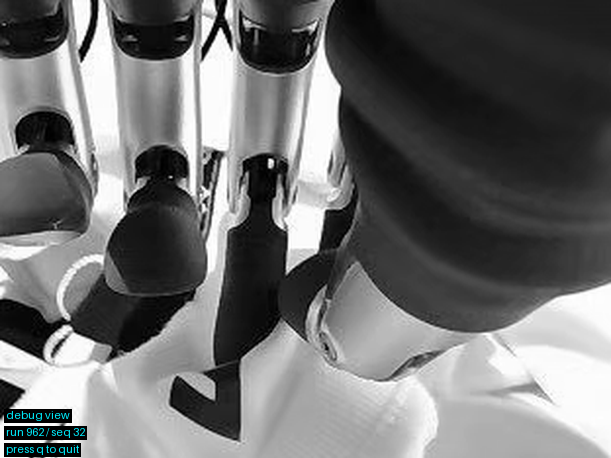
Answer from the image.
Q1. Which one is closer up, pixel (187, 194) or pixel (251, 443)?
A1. Pixel (251, 443).

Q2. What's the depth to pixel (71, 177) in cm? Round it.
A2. 11 cm.

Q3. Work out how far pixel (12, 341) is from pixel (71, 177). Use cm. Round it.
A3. 7 cm.

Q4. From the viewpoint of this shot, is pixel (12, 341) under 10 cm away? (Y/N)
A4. N.

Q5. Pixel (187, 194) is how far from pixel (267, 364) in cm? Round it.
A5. 4 cm.

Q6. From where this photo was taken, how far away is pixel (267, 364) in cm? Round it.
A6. 11 cm.

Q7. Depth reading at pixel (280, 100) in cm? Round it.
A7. 13 cm.

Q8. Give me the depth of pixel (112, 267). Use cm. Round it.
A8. 11 cm.

